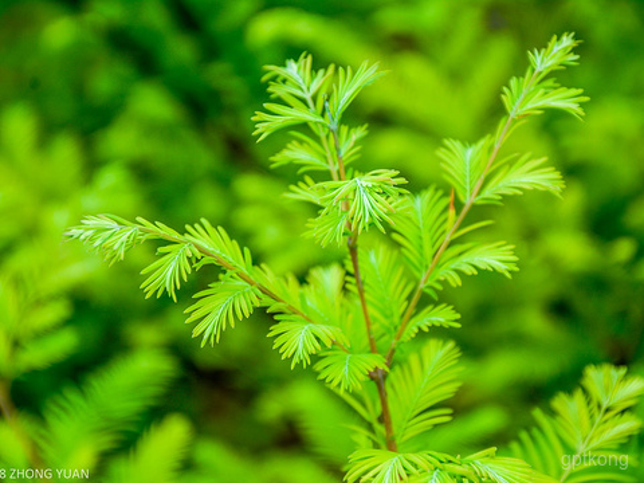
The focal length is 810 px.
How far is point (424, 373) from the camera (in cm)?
31.3
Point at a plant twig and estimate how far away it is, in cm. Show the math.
Position in the image: (362, 299)
Endpoints: (325, 101), (392, 450)
Size in the image = sqrt((392 - 325)**2 + (450 - 101)**2) = 355 px
True size ~ 12.4 cm
Distance = focal length * true size / size in the image = 810 * 12.4 / 355 = 28.3 cm
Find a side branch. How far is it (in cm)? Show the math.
Position in the image: (448, 238)
Endpoints: (387, 364), (537, 71)
Size in the image = sqrt((537 - 387)**2 + (364 - 71)**2) = 329 px
True size ~ 11.7 cm
Distance = focal length * true size / size in the image = 810 * 11.7 / 329 = 28.8 cm
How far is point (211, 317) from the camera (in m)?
0.259
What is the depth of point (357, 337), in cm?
30.1
